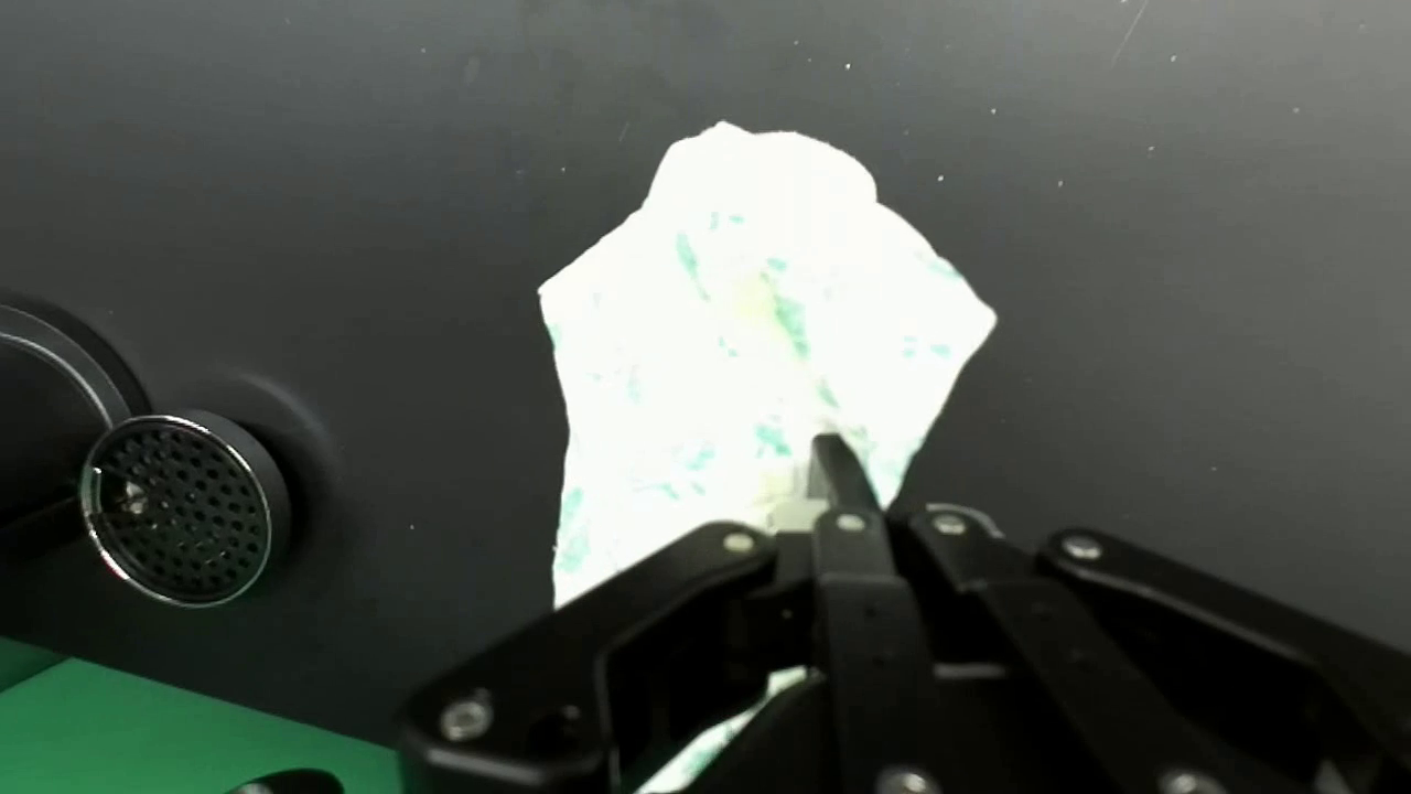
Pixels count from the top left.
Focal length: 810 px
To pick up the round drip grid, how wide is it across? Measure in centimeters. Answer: Approximately 8.8 centimetres
